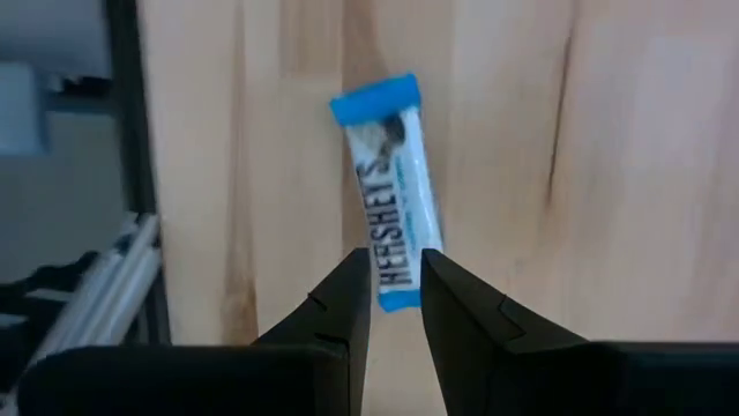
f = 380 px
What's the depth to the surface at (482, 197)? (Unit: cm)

Approx. 15.0 centimetres.

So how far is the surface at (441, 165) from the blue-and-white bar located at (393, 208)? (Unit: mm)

Approx. 26 millimetres.

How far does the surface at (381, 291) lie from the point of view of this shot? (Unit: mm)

Approx. 163 millimetres.

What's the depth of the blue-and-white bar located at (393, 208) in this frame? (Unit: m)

Approx. 0.150 metres.

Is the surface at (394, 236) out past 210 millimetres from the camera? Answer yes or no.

No.

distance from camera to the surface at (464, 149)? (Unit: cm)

Approx. 14.8 centimetres.

